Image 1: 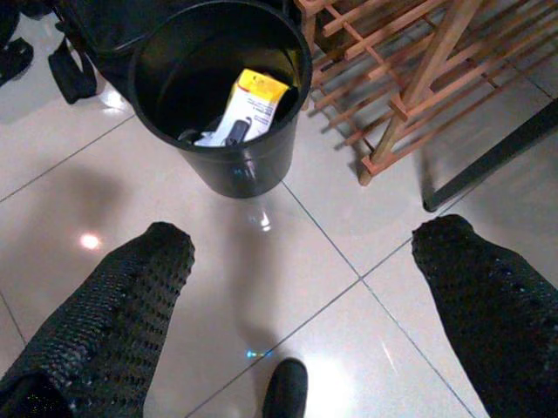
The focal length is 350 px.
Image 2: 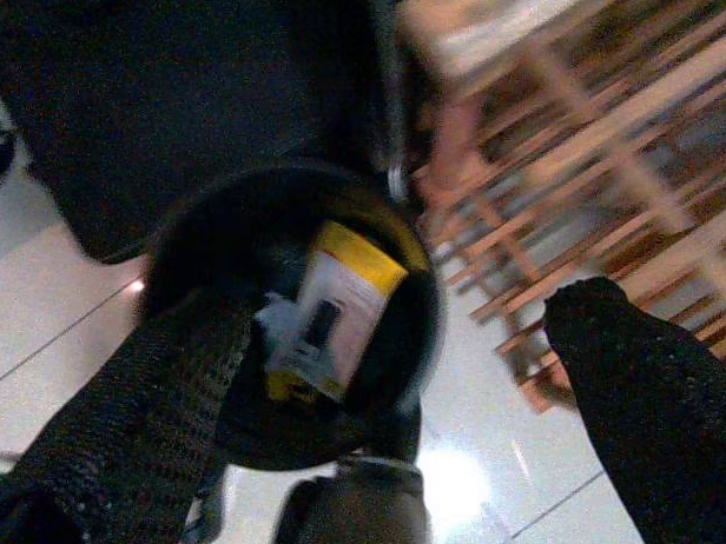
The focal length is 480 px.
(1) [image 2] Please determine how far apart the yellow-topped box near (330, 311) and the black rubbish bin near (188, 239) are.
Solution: 169 mm
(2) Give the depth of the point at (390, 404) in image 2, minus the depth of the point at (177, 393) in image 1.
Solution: -229 mm
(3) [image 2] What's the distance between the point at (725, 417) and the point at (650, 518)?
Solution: 23 mm
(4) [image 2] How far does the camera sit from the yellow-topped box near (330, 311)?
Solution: 517 mm
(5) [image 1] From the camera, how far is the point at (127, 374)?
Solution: 67 mm
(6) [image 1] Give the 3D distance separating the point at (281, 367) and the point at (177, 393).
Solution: 185 mm
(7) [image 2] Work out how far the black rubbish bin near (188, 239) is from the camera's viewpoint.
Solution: 424 mm
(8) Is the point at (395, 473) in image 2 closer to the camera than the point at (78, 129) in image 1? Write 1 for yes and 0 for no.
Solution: 1
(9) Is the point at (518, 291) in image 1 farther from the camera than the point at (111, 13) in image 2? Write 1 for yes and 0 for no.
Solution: 0
